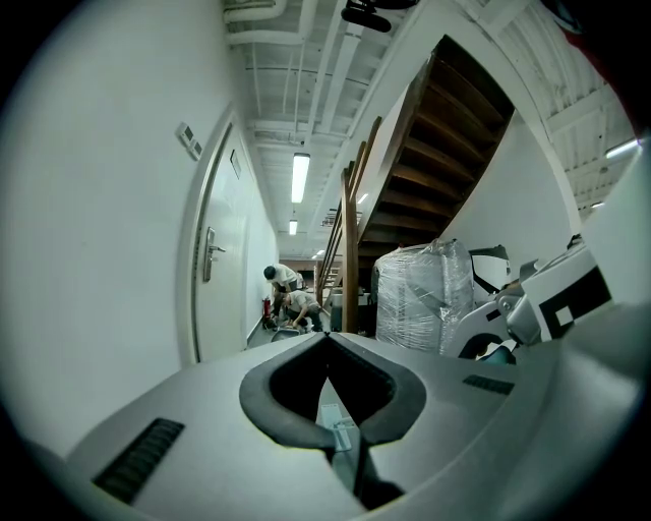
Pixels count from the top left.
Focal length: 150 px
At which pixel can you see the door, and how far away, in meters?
(220, 266), 1.28 meters

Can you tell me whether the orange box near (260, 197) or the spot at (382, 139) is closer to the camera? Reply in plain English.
I can't find the orange box in this picture.

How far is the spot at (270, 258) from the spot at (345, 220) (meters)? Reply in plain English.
The actual distance between the spot at (270, 258) and the spot at (345, 220) is close to 2.72 meters.

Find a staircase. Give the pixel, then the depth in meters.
(428, 153), 1.36 meters

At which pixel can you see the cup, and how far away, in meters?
I can't spot any cup.

